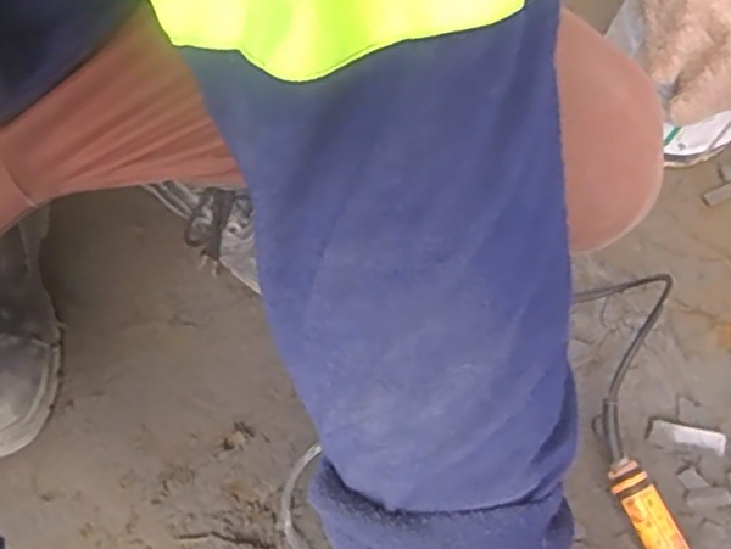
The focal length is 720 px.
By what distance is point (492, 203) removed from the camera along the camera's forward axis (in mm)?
163

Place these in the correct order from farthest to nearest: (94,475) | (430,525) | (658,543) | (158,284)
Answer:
(158,284)
(94,475)
(658,543)
(430,525)

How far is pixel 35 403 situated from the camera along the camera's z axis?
2.006 ft

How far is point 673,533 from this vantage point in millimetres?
555

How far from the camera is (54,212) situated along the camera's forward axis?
688 mm

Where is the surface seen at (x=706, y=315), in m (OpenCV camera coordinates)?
(0.322, 0.040, 0.685)

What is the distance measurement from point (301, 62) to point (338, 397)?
91 millimetres

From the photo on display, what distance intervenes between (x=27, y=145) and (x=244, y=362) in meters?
0.336

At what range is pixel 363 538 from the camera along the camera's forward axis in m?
0.205

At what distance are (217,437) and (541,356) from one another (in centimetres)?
49.3

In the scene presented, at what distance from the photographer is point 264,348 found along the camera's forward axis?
668 millimetres

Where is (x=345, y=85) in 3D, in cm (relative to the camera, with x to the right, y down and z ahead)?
(-0.4, -4.0, 15.4)

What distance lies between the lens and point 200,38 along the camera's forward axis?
0.190m

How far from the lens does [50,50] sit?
1.120 feet

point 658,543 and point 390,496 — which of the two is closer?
point 390,496

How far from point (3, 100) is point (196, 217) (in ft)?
0.942

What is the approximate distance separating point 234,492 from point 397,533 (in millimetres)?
451

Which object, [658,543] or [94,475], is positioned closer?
[658,543]

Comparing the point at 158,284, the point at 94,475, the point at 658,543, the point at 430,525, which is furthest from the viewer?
the point at 158,284

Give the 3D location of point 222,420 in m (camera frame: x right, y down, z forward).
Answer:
(-0.129, 0.131, 0.638)

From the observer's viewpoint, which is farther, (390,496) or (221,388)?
(221,388)

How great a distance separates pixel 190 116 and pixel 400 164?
252 mm

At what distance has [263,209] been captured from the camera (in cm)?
18.1
